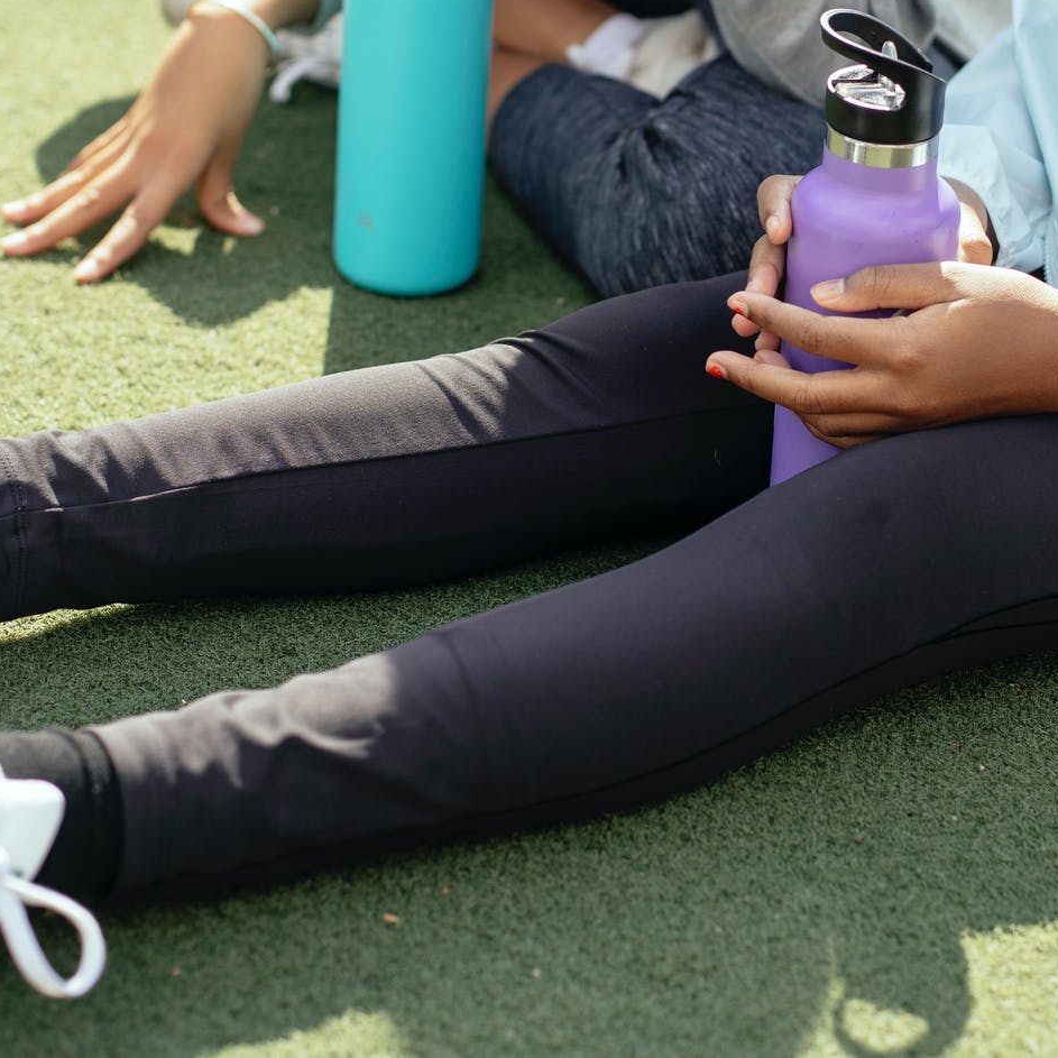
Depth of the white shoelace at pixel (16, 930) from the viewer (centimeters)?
roughly 106.8 centimeters
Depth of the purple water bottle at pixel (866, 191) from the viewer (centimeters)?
roughly 121.1 centimeters
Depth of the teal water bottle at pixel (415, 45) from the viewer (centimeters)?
roughly 153.0 centimeters
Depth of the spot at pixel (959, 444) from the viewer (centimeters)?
roughly 121.4 centimeters
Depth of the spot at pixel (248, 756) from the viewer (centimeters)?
roughly 111.4 centimeters
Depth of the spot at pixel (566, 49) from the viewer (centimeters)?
roughly 173.7 centimeters
